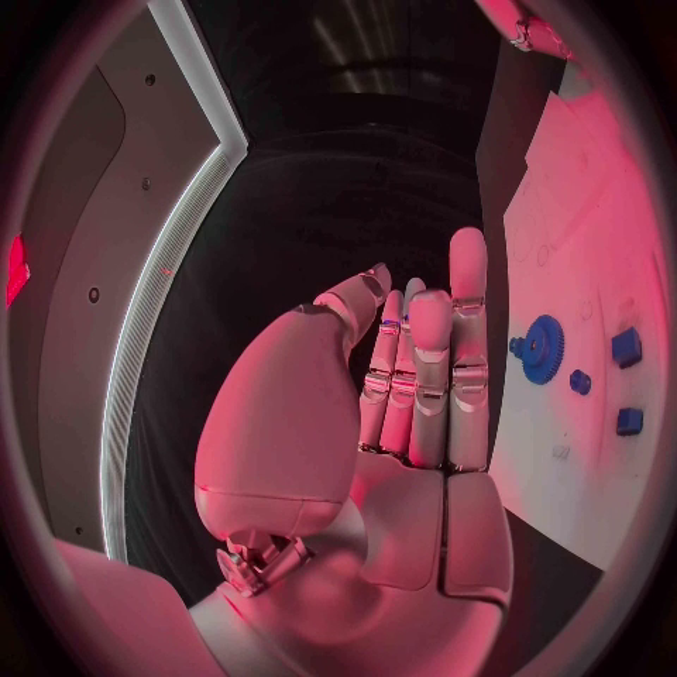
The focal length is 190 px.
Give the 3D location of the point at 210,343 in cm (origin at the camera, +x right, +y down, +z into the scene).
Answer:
(-58.9, 1.8, 74.1)

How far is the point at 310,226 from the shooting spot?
29.52 inches

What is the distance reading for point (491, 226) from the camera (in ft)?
1.061

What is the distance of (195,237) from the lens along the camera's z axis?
105.9cm

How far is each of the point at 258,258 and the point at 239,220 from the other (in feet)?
1.203

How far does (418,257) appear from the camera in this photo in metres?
0.591

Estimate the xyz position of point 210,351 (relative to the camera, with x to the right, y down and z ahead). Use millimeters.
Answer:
(-581, 48, 730)

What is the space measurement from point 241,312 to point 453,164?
1119mm

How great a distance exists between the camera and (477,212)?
583 mm

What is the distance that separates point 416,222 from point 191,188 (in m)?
1.524

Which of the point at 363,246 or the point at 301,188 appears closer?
the point at 363,246

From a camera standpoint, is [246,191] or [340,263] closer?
[340,263]

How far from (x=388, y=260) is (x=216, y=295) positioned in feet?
2.623

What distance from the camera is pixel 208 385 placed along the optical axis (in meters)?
0.690

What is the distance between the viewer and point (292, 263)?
2.361 feet

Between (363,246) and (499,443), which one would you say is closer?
(499,443)

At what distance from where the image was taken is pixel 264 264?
2.503 ft
